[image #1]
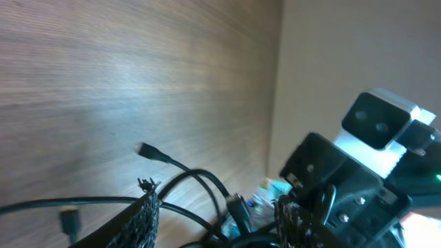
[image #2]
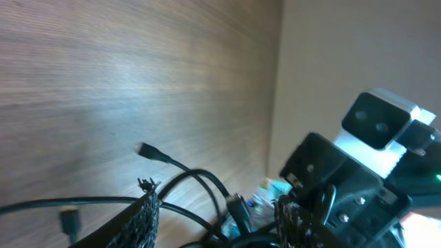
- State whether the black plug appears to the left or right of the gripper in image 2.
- left
